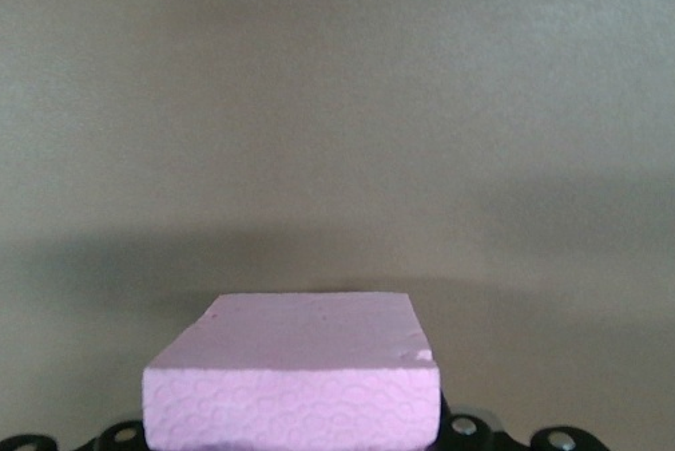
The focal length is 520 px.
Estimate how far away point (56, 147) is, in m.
0.22
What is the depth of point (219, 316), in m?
0.15
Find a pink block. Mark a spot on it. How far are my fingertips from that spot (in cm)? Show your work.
Where the fingertips would meet: at (311, 374), depth ≈ 16.4 cm
Pink block: at (317, 376), depth ≈ 10.5 cm
Ahead = object depth − fingertip depth = 10.5 − 16.4 = -5.9 cm
Right of the fingertips ≈ 0.5 cm
Down from the fingertips ≈ -2.1 cm
Straight-line distance = √(ahead² + right² + down²) = √((-5.9)² + 0.5² + (-2.1)²) = 6.3 cm
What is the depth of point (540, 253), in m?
0.21
